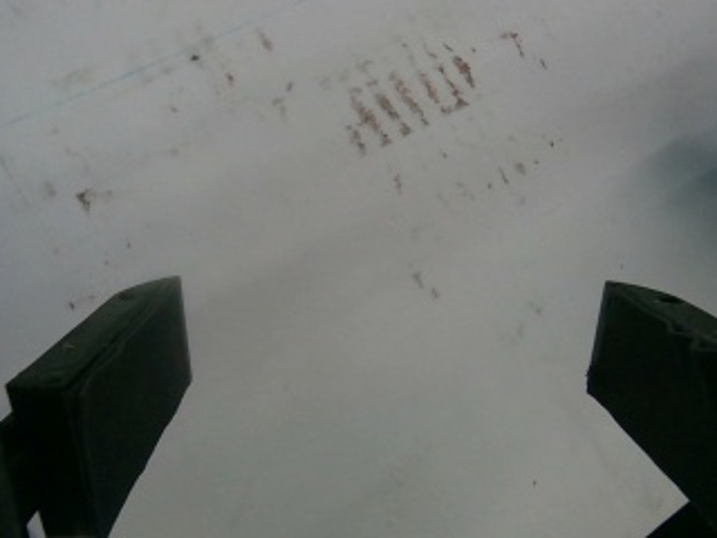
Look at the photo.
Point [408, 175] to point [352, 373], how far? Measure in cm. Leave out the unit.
9.2
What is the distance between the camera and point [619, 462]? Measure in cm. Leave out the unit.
23.7
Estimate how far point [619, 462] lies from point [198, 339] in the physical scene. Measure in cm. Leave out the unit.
20.5
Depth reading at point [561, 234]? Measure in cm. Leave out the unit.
24.0
